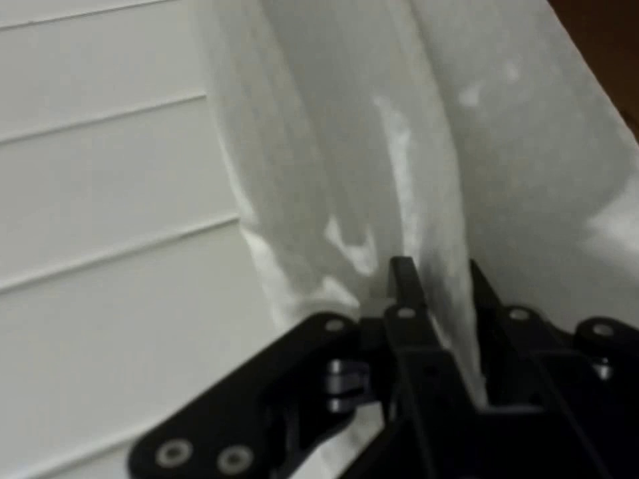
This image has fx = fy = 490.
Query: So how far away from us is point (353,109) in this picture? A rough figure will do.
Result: Depth: 21 centimetres.
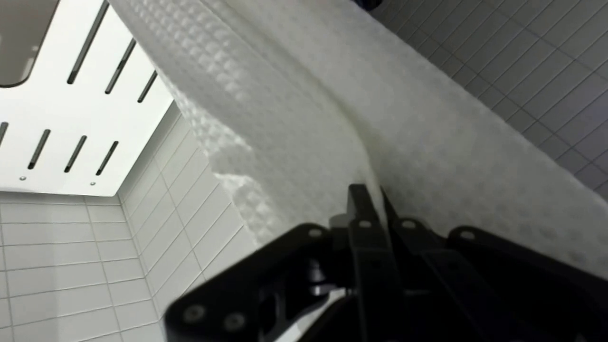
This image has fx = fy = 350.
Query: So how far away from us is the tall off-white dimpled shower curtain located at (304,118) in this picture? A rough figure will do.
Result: Depth: 20 centimetres.
